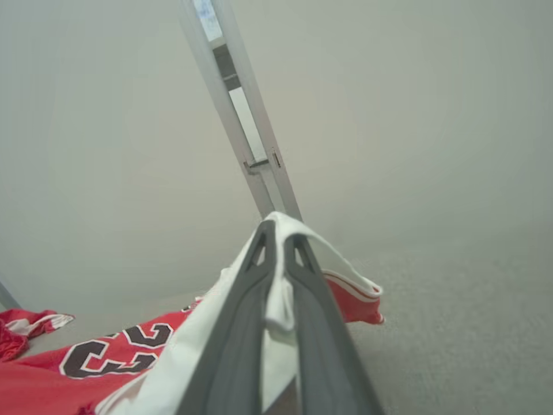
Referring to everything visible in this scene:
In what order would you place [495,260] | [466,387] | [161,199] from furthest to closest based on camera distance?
[161,199]
[495,260]
[466,387]

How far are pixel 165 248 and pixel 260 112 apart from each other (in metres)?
0.462

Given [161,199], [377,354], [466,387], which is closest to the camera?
[466,387]

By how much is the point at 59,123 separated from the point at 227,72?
1.451 ft

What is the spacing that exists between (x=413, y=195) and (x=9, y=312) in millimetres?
895

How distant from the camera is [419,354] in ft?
0.834

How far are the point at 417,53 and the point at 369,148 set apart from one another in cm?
19.7

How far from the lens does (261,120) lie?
2.038 feet

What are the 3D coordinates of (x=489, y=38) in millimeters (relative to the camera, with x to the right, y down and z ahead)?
(397, -315, 519)

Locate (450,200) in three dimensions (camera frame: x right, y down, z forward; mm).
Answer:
(394, -15, 645)

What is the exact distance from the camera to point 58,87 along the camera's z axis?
0.626 metres

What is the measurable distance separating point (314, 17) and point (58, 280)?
3.446 ft

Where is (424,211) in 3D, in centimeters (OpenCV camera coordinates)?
(34.2, 0.9, 66.1)

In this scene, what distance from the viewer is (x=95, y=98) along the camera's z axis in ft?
2.085

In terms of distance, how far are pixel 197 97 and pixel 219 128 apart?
0.082 m

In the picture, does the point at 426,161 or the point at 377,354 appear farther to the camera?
the point at 426,161

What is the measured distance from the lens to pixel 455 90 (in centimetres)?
55.7

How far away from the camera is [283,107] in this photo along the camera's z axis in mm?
603

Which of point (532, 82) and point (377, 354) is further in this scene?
point (532, 82)

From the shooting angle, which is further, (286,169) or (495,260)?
(286,169)

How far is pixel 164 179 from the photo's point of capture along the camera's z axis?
2.319 feet

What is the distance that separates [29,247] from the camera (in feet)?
2.787

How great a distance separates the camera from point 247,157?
0.664 m
